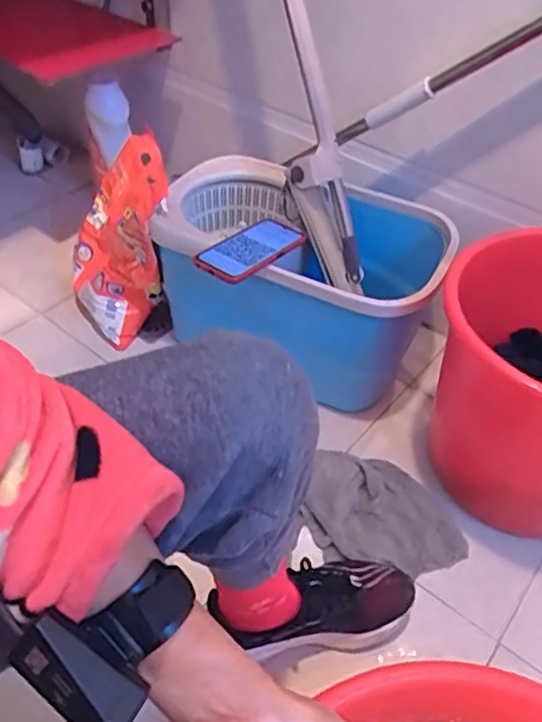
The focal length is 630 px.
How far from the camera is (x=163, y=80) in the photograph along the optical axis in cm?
133.8

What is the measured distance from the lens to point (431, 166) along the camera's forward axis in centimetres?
107.3

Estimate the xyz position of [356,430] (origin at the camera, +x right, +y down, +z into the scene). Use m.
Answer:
(0.144, 0.117, 1.070)

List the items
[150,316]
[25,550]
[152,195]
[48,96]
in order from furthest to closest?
[48,96]
[150,316]
[152,195]
[25,550]

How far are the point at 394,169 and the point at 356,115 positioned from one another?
0.15 m

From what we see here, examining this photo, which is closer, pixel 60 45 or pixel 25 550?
pixel 25 550

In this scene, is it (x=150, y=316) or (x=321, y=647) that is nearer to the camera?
(x=321, y=647)

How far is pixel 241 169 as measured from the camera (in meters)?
1.12

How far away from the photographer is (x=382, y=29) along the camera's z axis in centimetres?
106.6

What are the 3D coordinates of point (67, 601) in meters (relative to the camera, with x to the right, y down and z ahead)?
(-0.106, 0.126, 0.335)

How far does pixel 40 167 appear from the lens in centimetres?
159.9

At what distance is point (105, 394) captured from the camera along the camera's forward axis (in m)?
0.40

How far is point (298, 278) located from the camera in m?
0.89

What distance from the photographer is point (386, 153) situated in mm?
1108

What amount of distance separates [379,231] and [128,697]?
906 mm

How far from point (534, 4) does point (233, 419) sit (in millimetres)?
759

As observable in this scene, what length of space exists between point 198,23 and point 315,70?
0.44 meters

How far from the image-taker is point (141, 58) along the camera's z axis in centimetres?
133.6

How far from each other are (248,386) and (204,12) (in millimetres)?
1060

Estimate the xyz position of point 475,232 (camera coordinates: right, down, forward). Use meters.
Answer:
(0.354, -0.224, 1.087)

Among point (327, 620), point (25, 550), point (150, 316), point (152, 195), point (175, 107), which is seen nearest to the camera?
point (25, 550)

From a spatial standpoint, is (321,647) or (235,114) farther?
(235,114)

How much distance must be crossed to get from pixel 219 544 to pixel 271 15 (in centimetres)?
89.0
